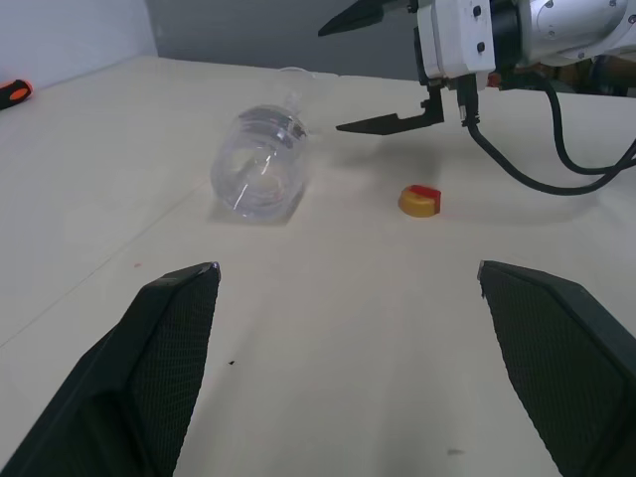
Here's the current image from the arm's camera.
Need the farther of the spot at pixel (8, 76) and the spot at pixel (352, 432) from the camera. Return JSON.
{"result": "spot at pixel (8, 76)"}
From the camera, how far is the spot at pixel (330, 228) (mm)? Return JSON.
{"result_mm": 292}
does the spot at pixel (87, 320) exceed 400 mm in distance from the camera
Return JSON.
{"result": false}
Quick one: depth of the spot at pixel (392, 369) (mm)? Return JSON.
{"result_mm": 195}
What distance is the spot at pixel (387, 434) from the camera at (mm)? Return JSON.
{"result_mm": 170}
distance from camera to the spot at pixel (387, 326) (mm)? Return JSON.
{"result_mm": 217}
